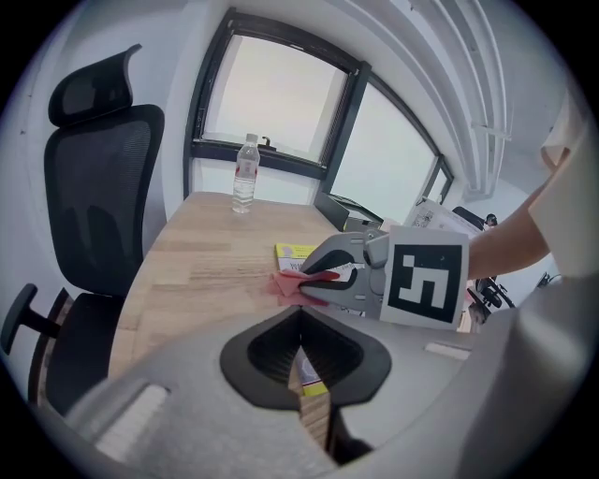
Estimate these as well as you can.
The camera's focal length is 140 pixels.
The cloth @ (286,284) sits 18.8 cm from the camera.
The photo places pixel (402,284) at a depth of 9.1 cm.
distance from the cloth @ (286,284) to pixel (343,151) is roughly 100.5 cm
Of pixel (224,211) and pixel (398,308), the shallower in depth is pixel (398,308).
